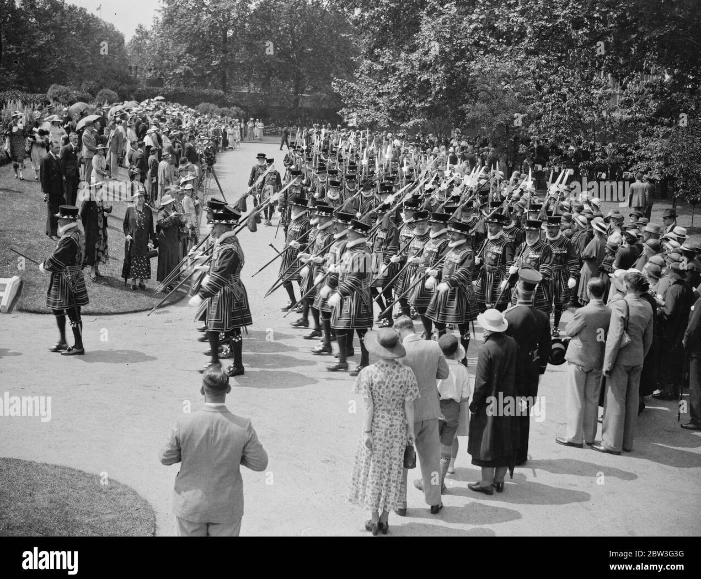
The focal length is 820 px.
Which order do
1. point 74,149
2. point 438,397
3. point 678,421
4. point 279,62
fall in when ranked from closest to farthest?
point 438,397 < point 678,421 < point 74,149 < point 279,62

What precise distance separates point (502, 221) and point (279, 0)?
38.3 m

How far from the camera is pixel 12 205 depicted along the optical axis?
18805 mm

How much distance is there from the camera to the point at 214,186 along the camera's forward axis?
2953cm

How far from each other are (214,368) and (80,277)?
637 centimetres

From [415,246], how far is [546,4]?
1725 cm

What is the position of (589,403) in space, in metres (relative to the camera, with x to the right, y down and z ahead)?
(2.76, 1.32, 9.51)

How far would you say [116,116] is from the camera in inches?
1109

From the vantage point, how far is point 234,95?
2235 inches

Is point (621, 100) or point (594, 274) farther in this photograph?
point (621, 100)

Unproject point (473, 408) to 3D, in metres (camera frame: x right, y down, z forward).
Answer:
(1.19, 1.15, 7.93)

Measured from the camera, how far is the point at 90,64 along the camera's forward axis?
40.6 metres

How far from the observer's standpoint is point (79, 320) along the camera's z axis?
11.5 m

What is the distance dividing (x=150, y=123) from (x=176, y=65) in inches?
857

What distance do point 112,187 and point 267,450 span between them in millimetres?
11692

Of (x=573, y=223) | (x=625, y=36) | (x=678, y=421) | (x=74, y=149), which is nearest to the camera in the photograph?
(x=678, y=421)

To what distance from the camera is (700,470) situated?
9090 mm

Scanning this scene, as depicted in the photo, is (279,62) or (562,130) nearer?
(562,130)

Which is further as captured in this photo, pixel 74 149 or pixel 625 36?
pixel 625 36

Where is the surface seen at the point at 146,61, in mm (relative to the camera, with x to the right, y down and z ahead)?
(-13110, -14652, 52884)

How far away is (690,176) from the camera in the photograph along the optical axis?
20.3 m

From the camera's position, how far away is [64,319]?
37.9 feet

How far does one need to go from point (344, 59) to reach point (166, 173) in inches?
1477
